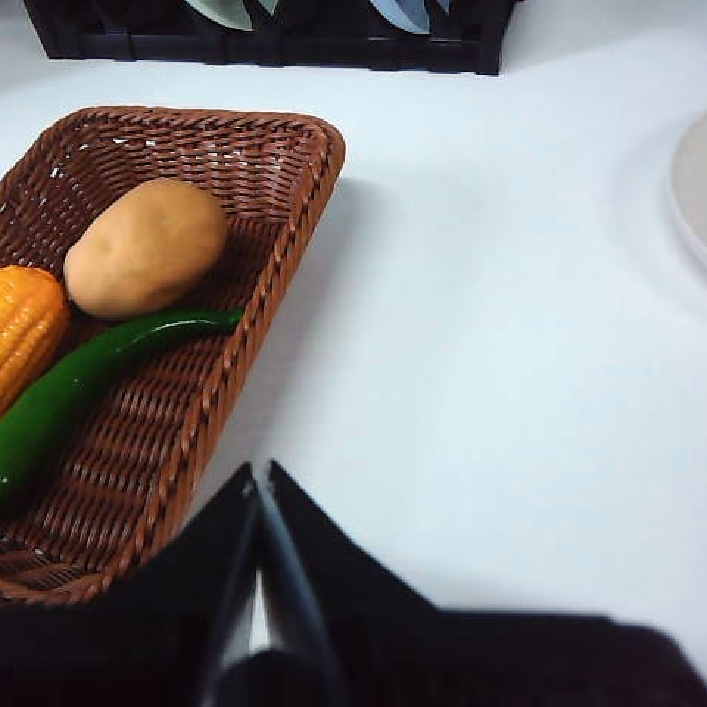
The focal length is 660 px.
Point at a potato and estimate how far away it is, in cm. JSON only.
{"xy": [148, 245], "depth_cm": 32.6}
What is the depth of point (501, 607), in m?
0.264
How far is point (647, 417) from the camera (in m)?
0.301
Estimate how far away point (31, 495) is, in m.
0.314
